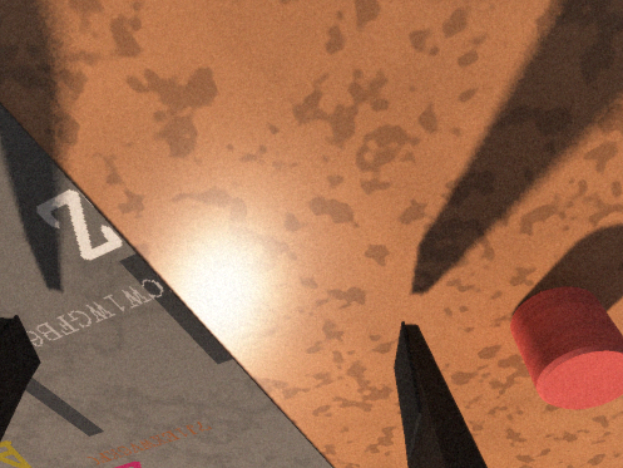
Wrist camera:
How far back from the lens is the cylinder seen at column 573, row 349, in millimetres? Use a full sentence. The distance from the camera to the cylinder seen at column 573, row 349 is 103mm.
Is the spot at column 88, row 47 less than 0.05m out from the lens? no
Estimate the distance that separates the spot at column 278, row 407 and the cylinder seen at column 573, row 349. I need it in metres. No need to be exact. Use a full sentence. A string stretched from the spot at column 278, row 407 to the cylinder seen at column 573, row 349 would measure 0.09m.
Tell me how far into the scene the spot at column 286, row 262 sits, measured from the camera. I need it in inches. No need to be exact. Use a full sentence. In camera coordinates, the spot at column 286, row 262 has a depth of 5in.
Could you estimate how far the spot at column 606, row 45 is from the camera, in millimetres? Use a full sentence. The distance between the lens and the spot at column 606, row 45 is 86mm.
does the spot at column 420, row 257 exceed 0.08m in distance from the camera yes
